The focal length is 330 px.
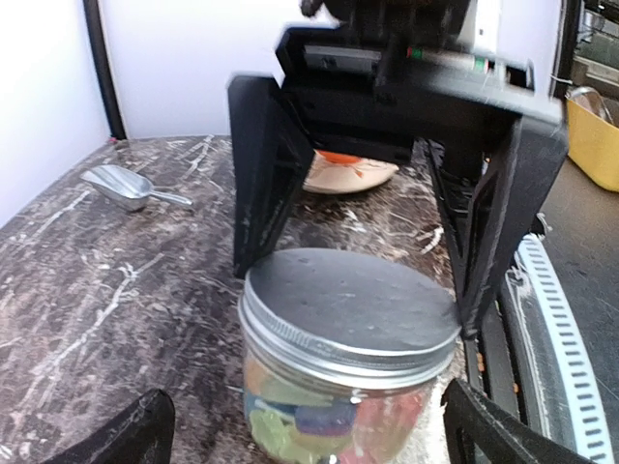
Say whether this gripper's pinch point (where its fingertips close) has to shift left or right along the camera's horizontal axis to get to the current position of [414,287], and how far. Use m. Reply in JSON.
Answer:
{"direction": "right", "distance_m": 0.043}

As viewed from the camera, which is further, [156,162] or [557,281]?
[156,162]

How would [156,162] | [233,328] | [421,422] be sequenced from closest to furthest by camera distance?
[421,422]
[233,328]
[156,162]

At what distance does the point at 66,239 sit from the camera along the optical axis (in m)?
0.387

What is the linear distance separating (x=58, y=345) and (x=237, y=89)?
0.299 m

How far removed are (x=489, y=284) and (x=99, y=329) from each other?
0.318m

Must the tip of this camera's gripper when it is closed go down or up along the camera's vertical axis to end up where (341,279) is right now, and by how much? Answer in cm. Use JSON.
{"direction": "up", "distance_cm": 3.6}

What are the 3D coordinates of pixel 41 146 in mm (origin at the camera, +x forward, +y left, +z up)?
(527, 542, 182)

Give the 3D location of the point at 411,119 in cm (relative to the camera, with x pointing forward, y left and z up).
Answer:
(12.2, -4.4, 4.5)

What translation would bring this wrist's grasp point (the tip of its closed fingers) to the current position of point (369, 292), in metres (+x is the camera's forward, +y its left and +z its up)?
(0.026, -0.023, 0.033)

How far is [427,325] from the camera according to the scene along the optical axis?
0.102m

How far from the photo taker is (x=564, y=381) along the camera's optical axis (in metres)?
0.194

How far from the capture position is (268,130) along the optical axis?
0.116 m

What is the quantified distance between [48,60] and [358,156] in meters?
0.733

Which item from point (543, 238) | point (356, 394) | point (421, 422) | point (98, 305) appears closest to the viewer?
point (356, 394)

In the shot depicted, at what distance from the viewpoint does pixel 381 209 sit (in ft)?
1.314

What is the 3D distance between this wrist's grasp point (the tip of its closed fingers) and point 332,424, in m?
0.011

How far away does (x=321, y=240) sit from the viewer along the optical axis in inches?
14.17

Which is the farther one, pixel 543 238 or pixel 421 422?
pixel 543 238

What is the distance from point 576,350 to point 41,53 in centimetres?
95.4

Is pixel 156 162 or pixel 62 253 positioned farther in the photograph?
pixel 156 162

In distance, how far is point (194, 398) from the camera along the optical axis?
0.219 meters

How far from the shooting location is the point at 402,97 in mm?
106

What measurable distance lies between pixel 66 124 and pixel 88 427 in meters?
0.667

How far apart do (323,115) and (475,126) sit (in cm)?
7.0

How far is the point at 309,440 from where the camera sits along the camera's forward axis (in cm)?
10.0

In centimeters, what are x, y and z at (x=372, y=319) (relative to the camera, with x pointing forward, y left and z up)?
(10.1, -2.3, -2.7)
